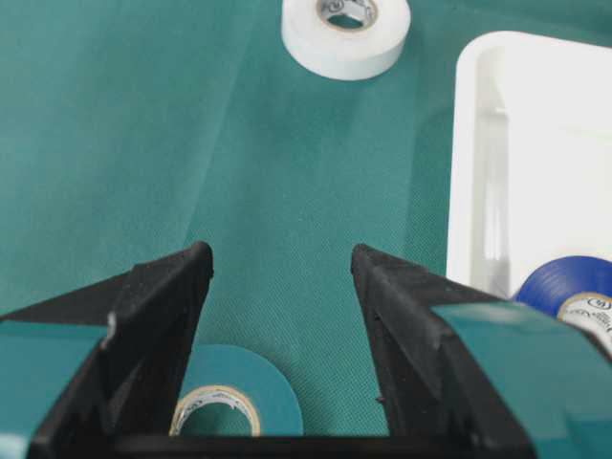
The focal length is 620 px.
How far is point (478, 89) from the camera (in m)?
0.319
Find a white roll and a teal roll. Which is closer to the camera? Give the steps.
White roll: at (346, 32), depth ~ 34.9 cm
Teal roll: at (244, 392), depth ~ 25.5 cm
Compare the depths: 25.5 < 34.9
Closer: teal roll
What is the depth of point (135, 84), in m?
0.353
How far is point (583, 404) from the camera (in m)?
0.069
